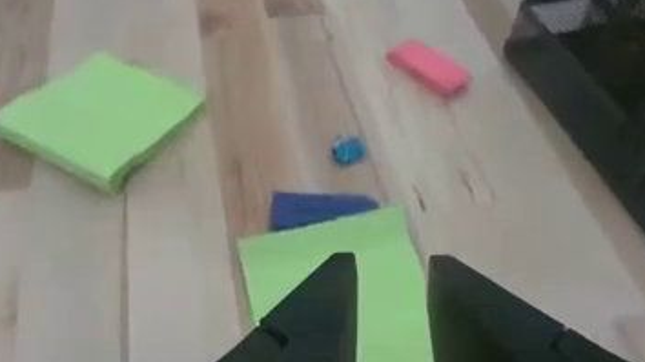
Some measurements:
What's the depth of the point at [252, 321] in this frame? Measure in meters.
Around 0.243 meters.
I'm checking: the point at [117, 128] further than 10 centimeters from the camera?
Yes
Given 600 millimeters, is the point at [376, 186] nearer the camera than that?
Yes
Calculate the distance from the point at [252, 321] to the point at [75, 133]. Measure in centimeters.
Around 13.0 centimeters.
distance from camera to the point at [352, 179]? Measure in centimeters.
29.3 centimeters or so.
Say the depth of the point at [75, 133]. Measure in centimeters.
Approximately 28.9 centimeters.
